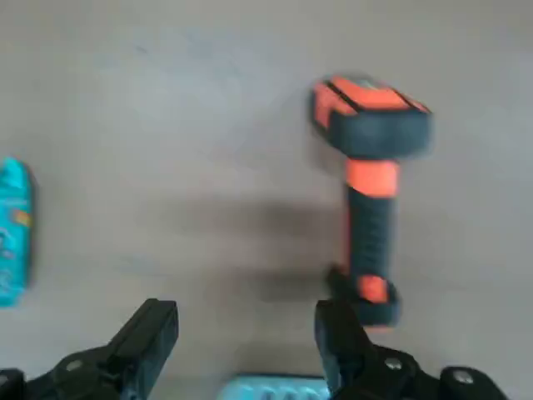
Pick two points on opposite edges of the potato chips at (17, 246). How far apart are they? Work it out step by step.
Real span ≈ 13.0 cm
Opposite edges: (17, 160), (17, 302)
Span in pixels = 302 - 160 = 142 px
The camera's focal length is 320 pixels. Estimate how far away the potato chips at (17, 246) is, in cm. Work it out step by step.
Depth = focal length × real span / span in pixels = 320 × 13.0 / 142 = 29.3 cm
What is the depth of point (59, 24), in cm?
26.2
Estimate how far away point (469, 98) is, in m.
0.283
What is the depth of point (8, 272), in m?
0.273
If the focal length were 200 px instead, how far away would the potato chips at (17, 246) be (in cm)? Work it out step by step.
Depth = focal length × real span / span in pixels = 200 × 13.0 / 142 = 18.3 cm
